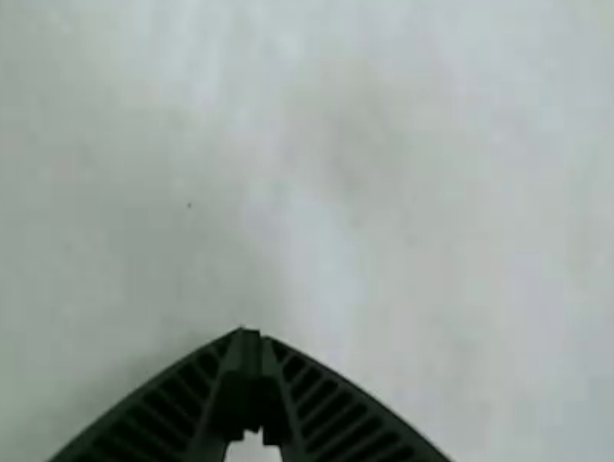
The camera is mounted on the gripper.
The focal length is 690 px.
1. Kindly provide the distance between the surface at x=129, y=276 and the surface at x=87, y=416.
Looks like 3.0 centimetres.
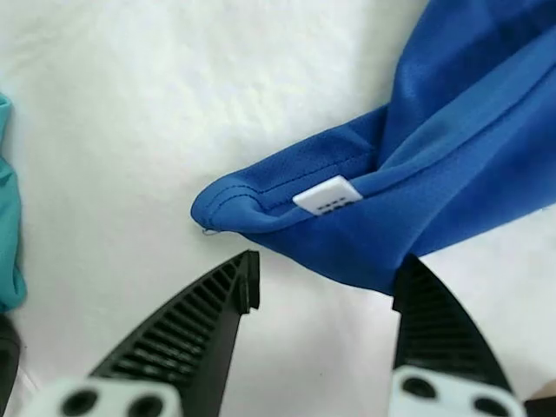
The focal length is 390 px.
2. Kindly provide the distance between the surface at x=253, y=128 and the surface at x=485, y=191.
Looks like 8.4 centimetres.
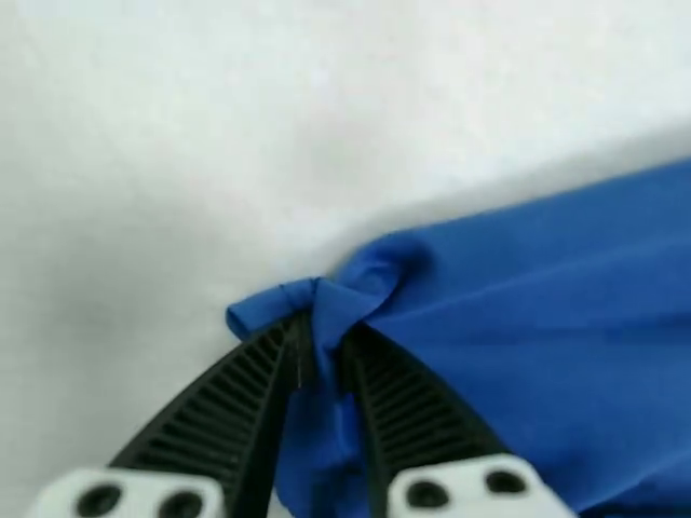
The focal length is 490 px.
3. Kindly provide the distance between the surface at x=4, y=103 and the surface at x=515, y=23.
Looks like 10.5 centimetres.
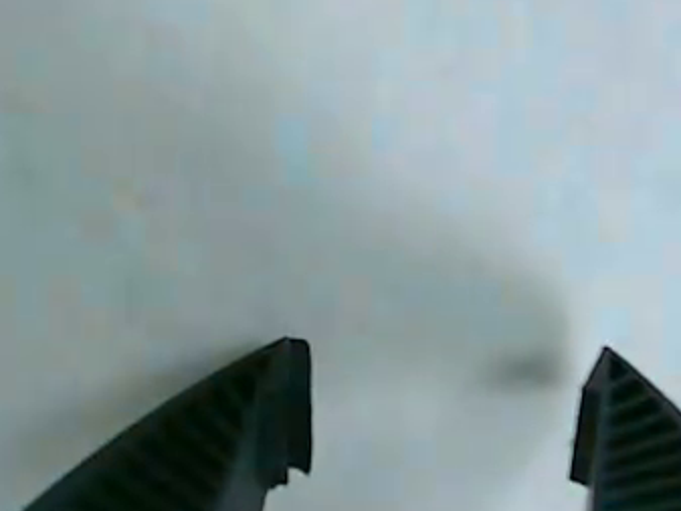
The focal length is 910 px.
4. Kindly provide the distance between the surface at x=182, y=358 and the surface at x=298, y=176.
Looks like 3.0 centimetres.
